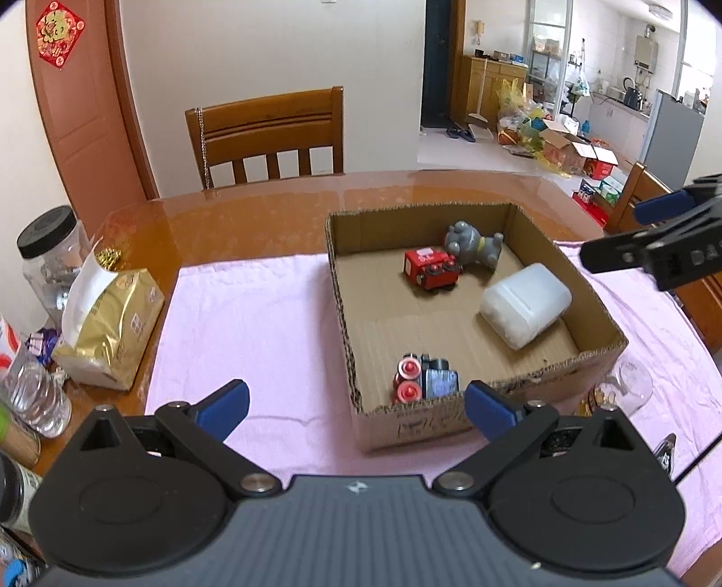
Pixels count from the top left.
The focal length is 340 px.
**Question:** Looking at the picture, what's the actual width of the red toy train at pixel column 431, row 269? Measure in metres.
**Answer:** 0.064 metres

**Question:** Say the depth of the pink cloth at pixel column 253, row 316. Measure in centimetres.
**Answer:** 35.4 centimetres

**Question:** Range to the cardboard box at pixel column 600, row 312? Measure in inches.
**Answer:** 10.4 inches

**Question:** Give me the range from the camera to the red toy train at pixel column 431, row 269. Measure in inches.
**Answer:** 13.6 inches

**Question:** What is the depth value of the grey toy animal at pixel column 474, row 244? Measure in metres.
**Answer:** 0.364 metres

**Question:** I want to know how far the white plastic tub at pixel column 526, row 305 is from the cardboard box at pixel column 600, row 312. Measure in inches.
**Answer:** 3.2 inches

